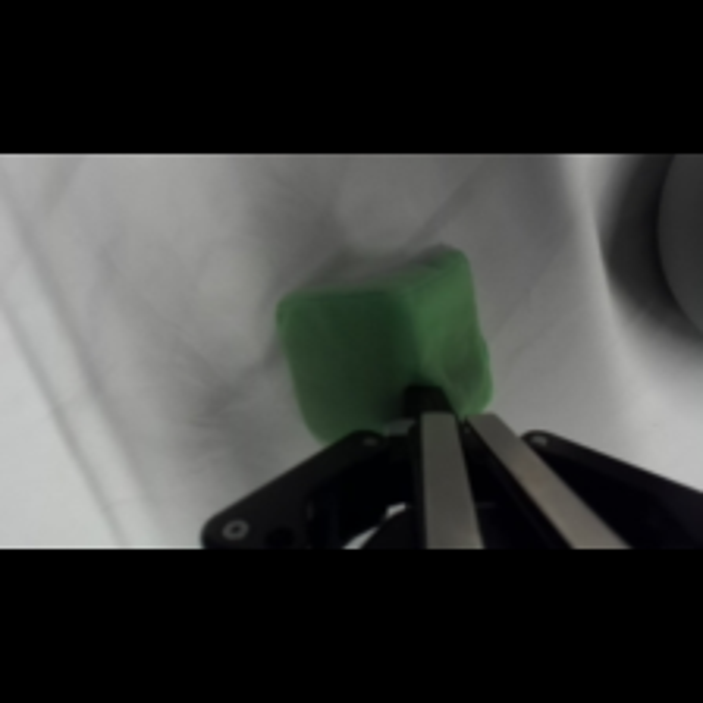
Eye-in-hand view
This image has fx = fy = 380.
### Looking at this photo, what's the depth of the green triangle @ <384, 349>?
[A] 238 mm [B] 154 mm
[B]

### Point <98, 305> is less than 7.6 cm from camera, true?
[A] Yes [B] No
[B]

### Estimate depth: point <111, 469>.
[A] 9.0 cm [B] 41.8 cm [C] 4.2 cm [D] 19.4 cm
[D]

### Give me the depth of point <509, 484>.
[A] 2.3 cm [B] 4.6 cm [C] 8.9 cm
[C]

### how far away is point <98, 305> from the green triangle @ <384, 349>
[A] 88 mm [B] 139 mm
[B]

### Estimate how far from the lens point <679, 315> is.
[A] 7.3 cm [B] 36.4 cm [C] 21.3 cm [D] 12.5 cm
[C]

